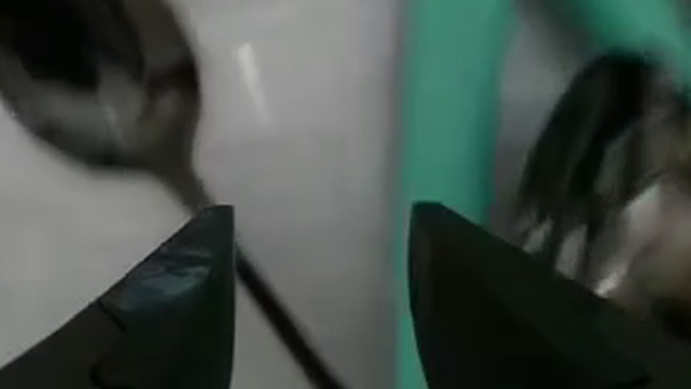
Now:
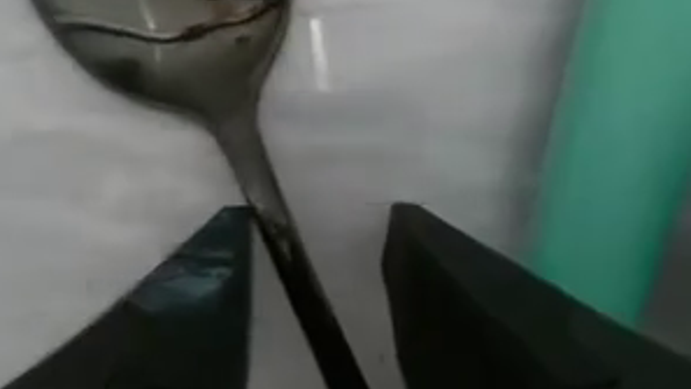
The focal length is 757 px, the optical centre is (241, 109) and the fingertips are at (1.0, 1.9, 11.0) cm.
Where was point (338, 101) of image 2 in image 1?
[254, 144]
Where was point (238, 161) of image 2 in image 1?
[192, 188]
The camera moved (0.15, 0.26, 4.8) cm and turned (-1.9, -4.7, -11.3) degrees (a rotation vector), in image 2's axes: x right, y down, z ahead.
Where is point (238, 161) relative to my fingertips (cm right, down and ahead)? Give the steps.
In image 1: (192, 188)
Lens distortion: small
With the camera's turn undone = (192, 188) rotated by (1.9, 4.7, 11.3) degrees = (242, 158)
Shift in x = 242 − 238 = 4 px, too small to triangulate
Depth by eye ≈ 10.5 cm
Right of the camera = (x − centre x) × depth ÷ focal length = (238 − 241) × 10.5 ÷ 757 = 0.0 cm
Down from the camera = (y − centre y) × depth ÷ focal length = (161 − 109) × 10.5 ÷ 757 = 0.7 cm
Offset = (right, down, depth) − fingertips = (0.0, 0.7, 10.5) − (1.0, 1.9, 11.0) = (-1.0, -1.2, -0.5) cm
Between the fingers? maybe
